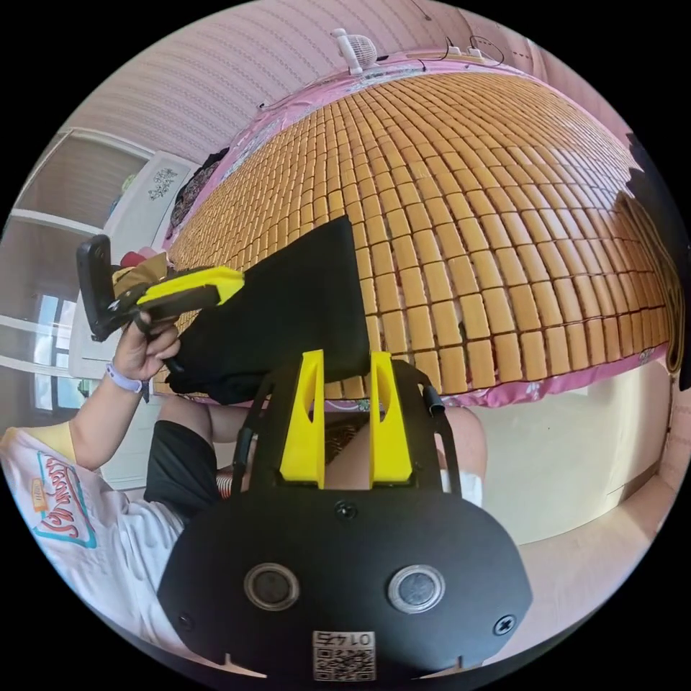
[INFO] camera depth of the surface at 183,246: 0.678 metres
[INFO] dist the surface at 265,196 to the surface at 455,354: 0.506 metres
[INFO] estimated 3D distance, the surface at 404,261 to the surface at 373,281: 0.038 metres
[INFO] point-to-point distance the surface at 183,246–the surface at 357,265: 0.956 metres
[INFO] the surface at 455,354 camera depth: 0.161 metres
[INFO] more distant of the surface at 404,261 / the surface at 265,196: the surface at 265,196
[INFO] depth separation the surface at 357,265 to the surface at 201,465: 0.164 metres
[INFO] the surface at 373,281 depth (from camera): 0.206 metres
